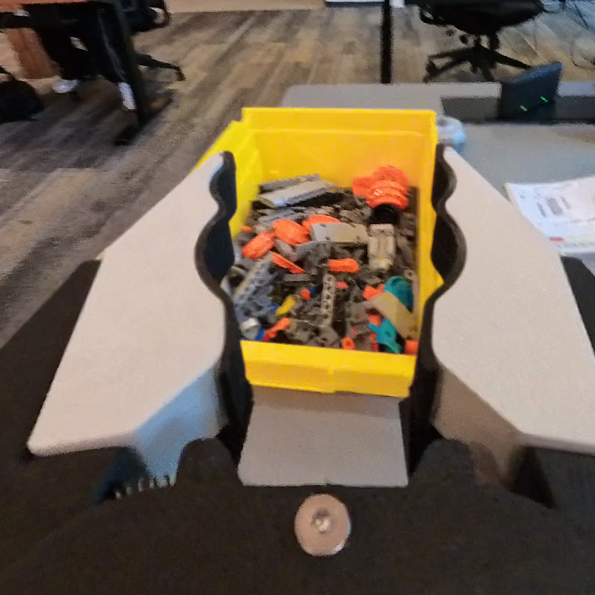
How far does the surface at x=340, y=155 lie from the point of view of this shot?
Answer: About 51.5 cm from the camera.
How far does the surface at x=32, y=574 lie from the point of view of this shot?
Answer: About 5.6 cm from the camera.
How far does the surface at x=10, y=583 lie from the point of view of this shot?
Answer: About 5.6 cm from the camera.
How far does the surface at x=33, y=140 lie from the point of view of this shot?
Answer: About 241.4 cm from the camera.
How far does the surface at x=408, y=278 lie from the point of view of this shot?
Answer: About 38.1 cm from the camera.
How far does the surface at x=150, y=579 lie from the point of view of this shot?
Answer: About 5.5 cm from the camera.
